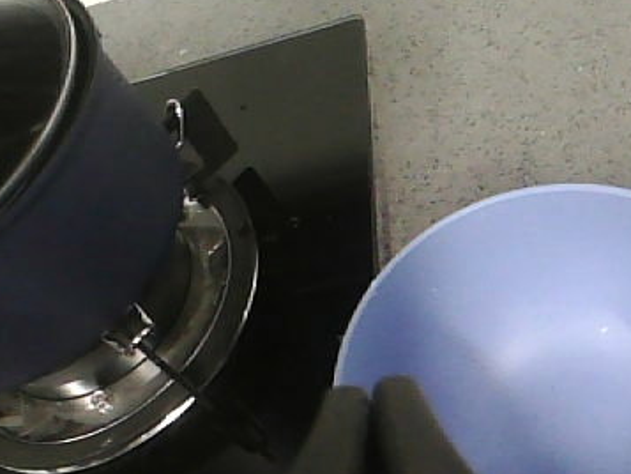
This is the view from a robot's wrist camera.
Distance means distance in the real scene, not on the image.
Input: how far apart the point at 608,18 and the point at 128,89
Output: approximately 10 inches
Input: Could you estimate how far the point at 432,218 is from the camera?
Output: approximately 17 inches
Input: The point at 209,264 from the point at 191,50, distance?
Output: approximately 7 inches
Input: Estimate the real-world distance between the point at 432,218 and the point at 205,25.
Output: approximately 10 inches
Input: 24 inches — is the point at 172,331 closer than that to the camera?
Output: yes
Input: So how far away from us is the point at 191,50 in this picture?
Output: approximately 22 inches
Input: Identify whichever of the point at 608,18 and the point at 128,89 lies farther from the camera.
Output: the point at 608,18
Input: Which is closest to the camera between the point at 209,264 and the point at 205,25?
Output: the point at 209,264
